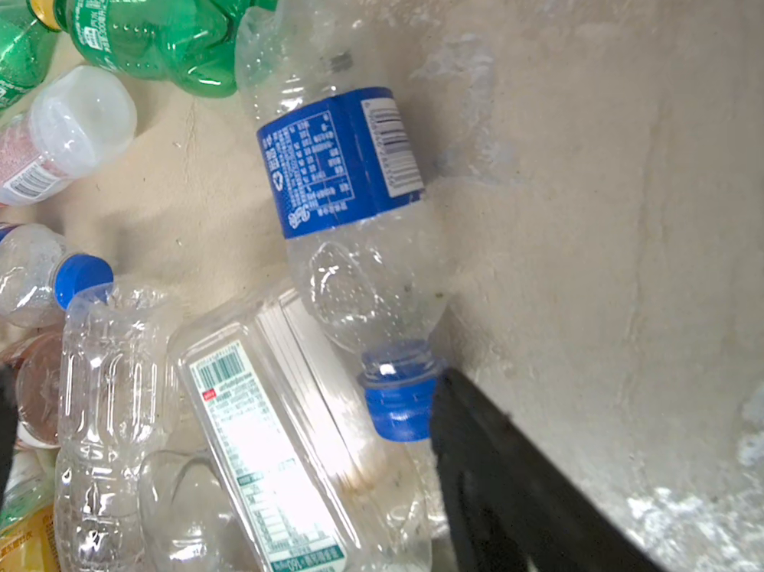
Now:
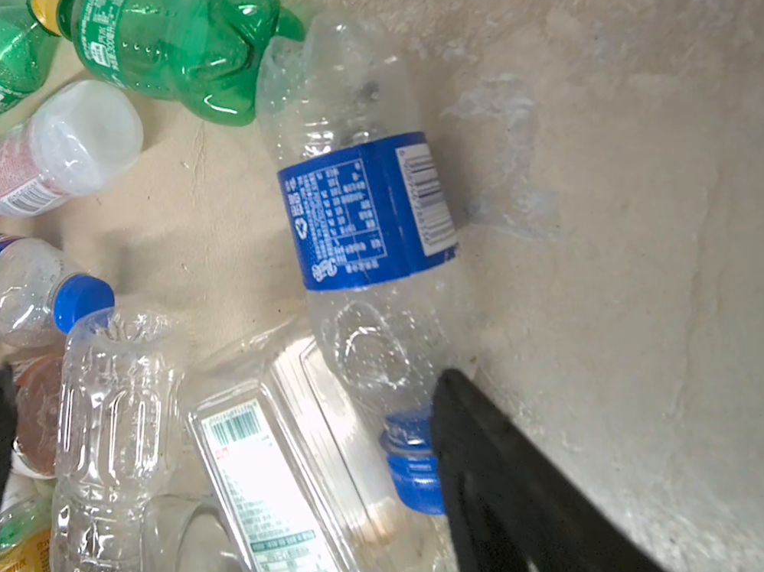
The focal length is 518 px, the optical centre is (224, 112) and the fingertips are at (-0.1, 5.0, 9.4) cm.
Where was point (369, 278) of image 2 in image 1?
[338, 219]
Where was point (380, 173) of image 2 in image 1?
[346, 123]
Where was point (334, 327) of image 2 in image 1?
[309, 270]
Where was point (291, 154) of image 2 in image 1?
[267, 113]
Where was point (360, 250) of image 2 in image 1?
[330, 194]
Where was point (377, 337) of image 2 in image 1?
[348, 274]
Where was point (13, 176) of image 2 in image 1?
[14, 160]
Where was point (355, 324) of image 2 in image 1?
[328, 264]
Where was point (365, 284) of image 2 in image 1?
[335, 225]
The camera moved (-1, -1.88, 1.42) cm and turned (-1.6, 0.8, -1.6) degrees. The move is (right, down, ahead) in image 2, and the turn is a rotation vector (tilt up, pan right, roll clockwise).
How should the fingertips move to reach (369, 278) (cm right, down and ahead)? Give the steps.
In image 1: (338, 219)
Lens distortion: small
Corrected for the turn = (338, 219) rotated by (1.6, -0.8, 1.6) degrees = (327, 207)
Parallax in y = 207 − 278 = -71 px
Pixels from centre = 207 − 112 = 95 px
Depth = (focal length × move down − pixels from centre × move ahead) ÷ parallax = (518 × (-1.88) − 95 × 1.42) ÷ (-71) = (-973.84 − 134.9) ÷ (-71) = -1108.74 ÷ (-71) = 15.6 cm
Right of the camera ≈ 4.4 cm
Down from the camera ≈ 4.7 cm
Offset = (right, down, depth) − fingertips = (4.4, 4.7, 15.6) − (-0.1, 5.0, 9.4) = (4.5, -0.3, 6.2) cm
Between the fingers? no
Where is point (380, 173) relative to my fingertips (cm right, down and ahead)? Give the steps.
In image 1: (346, 123)
Lens distortion: small
Corrected for the turn = (346, 123) rotated by (1.6, -0.8, 1.6) degrees = (338, 112)
Parallax in y = 112 − 173 = -61 px
Pixels from centre = 112 − 112 = 0 px
Depth = (focal length × move down − pixels from centre × move ahead) ÷ parallax = (518 × (-1.88) − 0 × 1.42) ÷ (-61) = (-973.84 − 0) ÷ (-61) = -973.84 ÷ (-61) = 16.0 cm
Right of the camera = (x − centre x) × depth ÷ focal length = (380 − 224) × 16.0 ÷ 518 = 4.8 cm
Down from the camera = (y − centre y) × depth ÷ focal length = (173 − 112) × 16.0 ÷ 518 = 1.9 cm
Offset = (right, down, depth) − fingertips = (4.8, 1.9, 16.0) − (-0.1, 5.0, 9.4) = (4.9, -3.1, 6.6) cm
Between the fingers? no
